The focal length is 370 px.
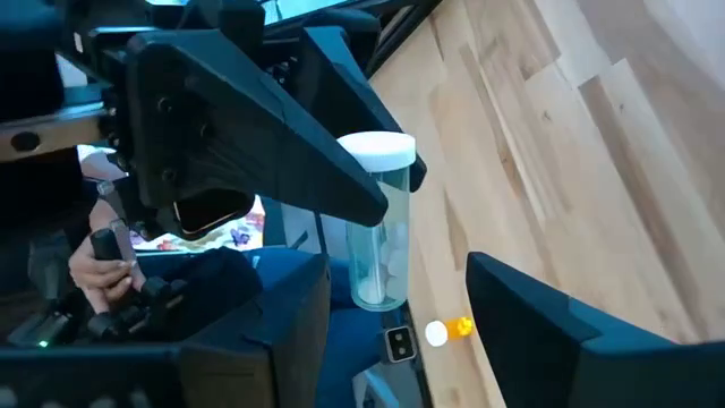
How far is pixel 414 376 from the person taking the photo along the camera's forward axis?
519 mm

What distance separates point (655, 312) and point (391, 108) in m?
0.417

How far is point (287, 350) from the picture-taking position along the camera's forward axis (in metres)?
0.064

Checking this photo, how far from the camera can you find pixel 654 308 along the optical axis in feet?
1.001

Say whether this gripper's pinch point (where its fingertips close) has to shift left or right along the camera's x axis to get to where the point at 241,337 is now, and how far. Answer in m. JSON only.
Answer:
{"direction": "left", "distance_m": 0.031}

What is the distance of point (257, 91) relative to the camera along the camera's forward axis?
10.1cm

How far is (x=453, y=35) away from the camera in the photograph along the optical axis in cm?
48.1

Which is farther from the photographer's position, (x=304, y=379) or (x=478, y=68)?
(x=478, y=68)

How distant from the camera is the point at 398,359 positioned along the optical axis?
489 millimetres

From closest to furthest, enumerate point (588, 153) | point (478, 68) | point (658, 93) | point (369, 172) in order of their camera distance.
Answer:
1. point (369, 172)
2. point (658, 93)
3. point (588, 153)
4. point (478, 68)

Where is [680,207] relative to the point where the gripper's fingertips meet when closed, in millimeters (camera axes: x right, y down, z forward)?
(239, -15, 184)

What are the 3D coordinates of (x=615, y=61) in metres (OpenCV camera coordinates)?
(0.225, -0.130, 0.333)

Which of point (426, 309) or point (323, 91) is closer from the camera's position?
point (323, 91)

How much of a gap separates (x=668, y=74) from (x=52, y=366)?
40.4cm

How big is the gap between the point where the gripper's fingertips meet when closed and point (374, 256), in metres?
0.022

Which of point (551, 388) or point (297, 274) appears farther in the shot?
point (297, 274)

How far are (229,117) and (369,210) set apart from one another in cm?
4.9

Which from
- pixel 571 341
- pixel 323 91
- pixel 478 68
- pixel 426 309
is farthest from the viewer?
pixel 426 309

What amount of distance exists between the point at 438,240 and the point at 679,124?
0.279 meters

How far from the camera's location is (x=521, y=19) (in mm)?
407

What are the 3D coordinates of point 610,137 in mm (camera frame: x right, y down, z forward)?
(220, -61, 334)

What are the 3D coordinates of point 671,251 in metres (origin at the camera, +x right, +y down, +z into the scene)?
(0.246, 0.038, 0.297)

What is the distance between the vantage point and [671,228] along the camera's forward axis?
0.298 m

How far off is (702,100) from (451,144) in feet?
0.817

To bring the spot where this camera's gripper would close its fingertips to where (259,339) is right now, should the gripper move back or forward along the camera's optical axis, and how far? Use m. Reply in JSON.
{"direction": "back", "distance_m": 0.050}

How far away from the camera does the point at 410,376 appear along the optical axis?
1.716 ft
